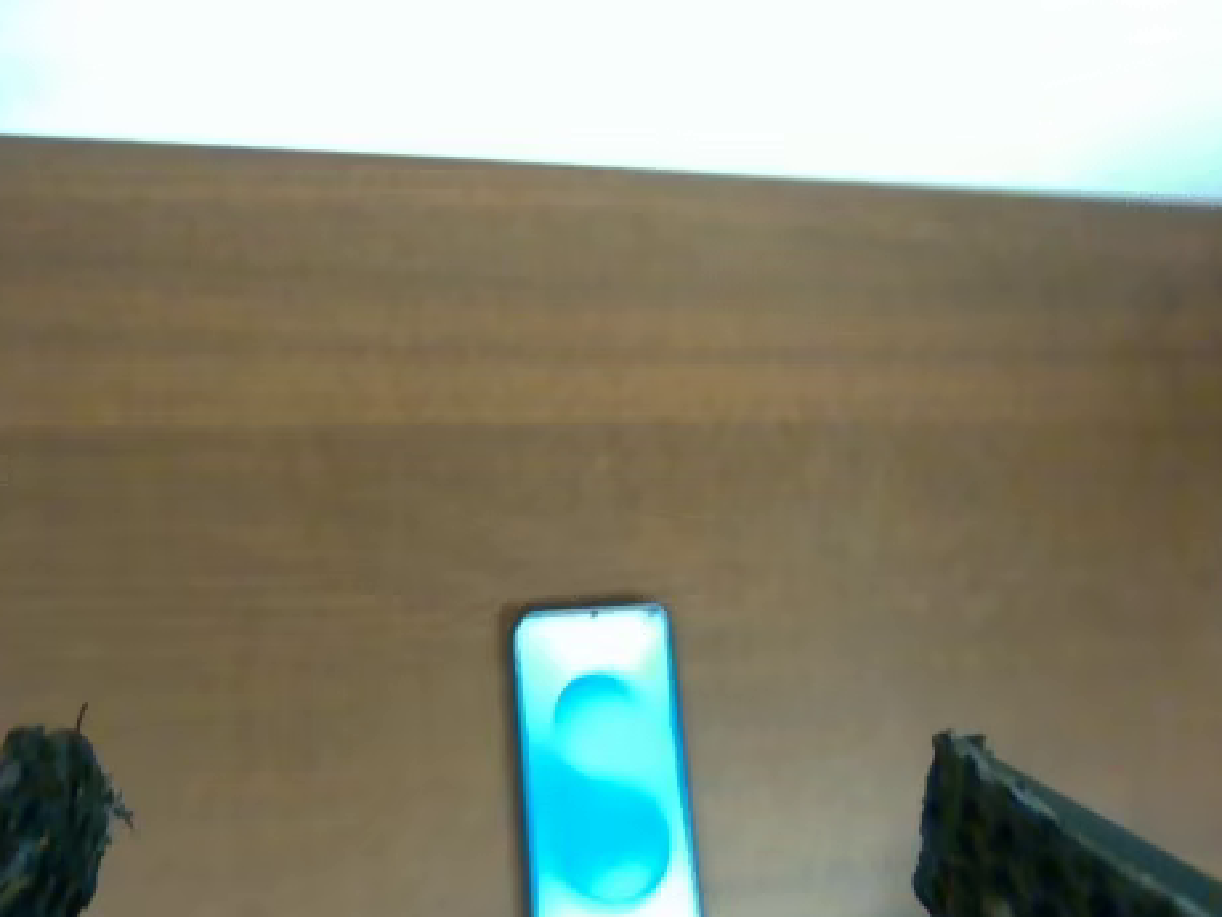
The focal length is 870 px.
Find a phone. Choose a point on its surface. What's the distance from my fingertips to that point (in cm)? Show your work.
Where the fingertips would meet: at (521, 786), depth ≈ 9.5 cm
Phone: at (609, 819), depth ≈ 38.2 cm
Ahead = object depth - fingertip depth = 38.2 - 9.5 = 28.7 cm
Right of the fingertips ≈ 3.6 cm
Down from the fingertips ≈ 11.7 cm
Total distance = √(ahead² + right² + down²) = √(28.7² + 3.6² + 11.7²) = 31.2 cm
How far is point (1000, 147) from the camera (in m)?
0.493
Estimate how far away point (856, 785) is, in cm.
41.8
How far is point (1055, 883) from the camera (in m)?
0.074
